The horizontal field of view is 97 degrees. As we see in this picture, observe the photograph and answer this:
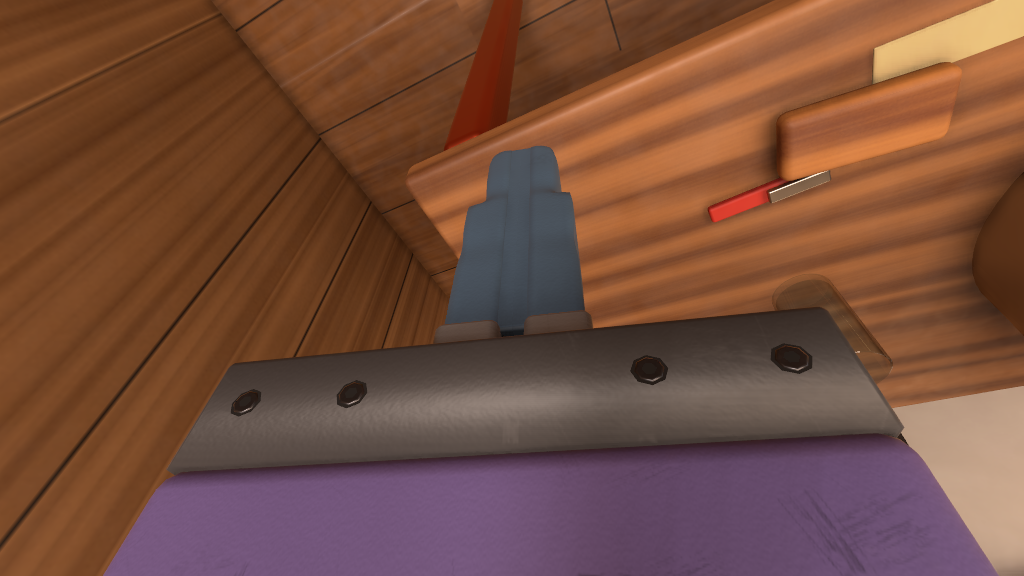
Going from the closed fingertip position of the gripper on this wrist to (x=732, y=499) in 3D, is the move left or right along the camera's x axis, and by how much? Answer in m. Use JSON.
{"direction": "right", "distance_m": 0.017}

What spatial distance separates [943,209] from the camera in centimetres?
42.4

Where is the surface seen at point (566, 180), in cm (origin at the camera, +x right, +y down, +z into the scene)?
(5.1, -10.0, 42.2)

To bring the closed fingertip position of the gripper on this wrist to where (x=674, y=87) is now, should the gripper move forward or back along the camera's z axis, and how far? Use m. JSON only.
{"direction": "forward", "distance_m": 0.211}

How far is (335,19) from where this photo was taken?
1036 mm

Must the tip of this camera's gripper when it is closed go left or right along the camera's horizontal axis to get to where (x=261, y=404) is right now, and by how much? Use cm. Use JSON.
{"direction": "left", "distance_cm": 4.4}

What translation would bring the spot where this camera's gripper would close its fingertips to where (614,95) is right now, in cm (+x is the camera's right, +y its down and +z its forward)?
(7.7, -12.3, 21.8)

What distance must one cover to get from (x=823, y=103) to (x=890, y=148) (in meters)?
0.070

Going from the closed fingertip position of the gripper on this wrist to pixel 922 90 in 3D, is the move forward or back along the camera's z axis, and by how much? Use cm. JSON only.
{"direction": "forward", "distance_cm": 18.3}

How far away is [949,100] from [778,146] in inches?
4.43

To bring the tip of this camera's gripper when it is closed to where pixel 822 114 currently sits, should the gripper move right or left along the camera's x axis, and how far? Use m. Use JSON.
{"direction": "right", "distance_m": 0.234}

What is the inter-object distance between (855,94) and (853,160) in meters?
0.054

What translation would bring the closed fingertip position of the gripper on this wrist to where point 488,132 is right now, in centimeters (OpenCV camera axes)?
(-2.7, -11.0, 26.9)

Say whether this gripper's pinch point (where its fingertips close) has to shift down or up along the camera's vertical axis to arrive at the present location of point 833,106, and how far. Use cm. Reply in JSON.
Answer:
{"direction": "up", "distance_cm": 10.6}

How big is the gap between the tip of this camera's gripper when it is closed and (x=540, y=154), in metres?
0.018

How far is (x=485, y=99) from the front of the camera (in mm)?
497

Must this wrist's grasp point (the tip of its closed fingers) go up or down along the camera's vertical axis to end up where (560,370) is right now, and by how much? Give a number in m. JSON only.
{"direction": "down", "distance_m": 0.045}

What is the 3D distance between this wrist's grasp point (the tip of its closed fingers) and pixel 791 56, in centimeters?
31.4

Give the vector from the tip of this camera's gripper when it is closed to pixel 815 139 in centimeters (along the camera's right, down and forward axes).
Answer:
(23.6, -8.5, 21.2)

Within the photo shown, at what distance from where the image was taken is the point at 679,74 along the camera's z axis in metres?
0.354
